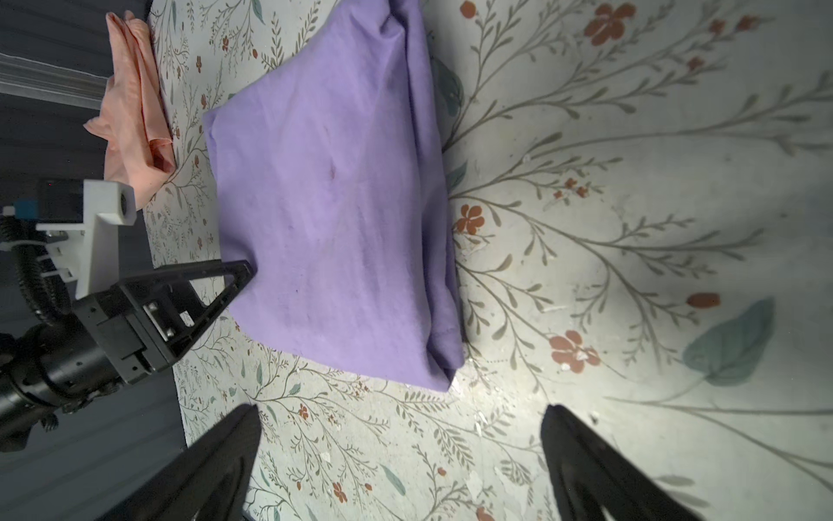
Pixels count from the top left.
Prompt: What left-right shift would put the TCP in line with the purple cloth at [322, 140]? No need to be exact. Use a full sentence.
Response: Relative to the jaws, the side-to-side position of the purple cloth is 5 centimetres left.

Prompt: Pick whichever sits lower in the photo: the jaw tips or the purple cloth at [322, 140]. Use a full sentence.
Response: In the photo, the jaw tips appear lower than the purple cloth at [322, 140].

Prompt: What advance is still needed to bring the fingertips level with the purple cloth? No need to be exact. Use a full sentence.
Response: The gripper's remaining advance to be level with the purple cloth is 13 centimetres.

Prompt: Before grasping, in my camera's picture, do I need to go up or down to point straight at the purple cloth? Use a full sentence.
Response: For the fingers to point right at the purple cloth, the wrist-cam view says move up.

